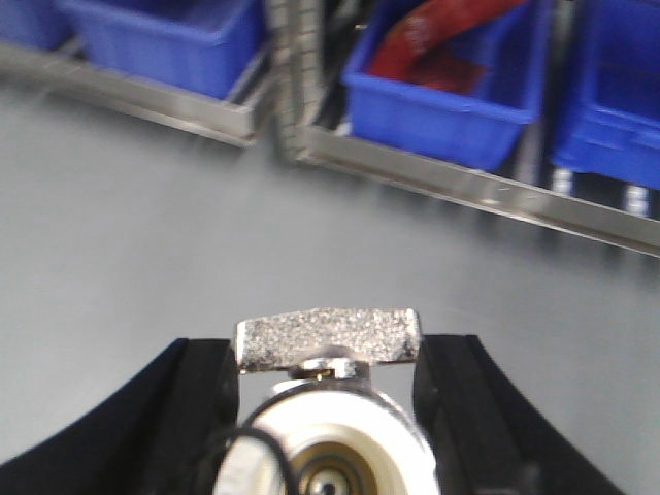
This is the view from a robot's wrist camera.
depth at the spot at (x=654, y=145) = 40.5 inches
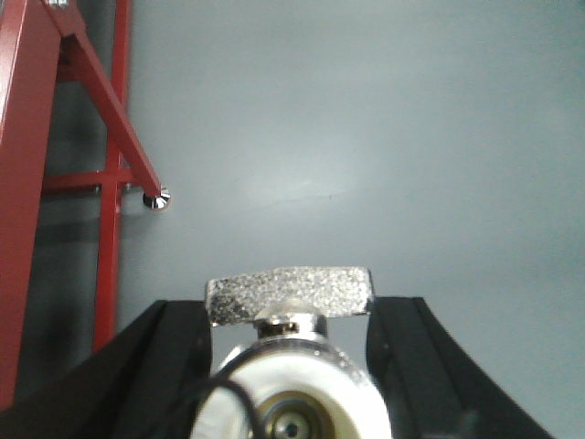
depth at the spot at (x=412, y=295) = 47.8 inches
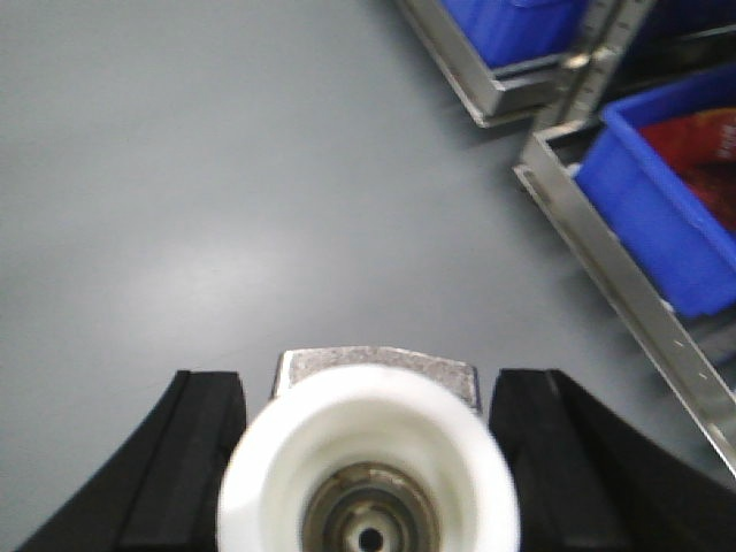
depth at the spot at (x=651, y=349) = 39.6 inches
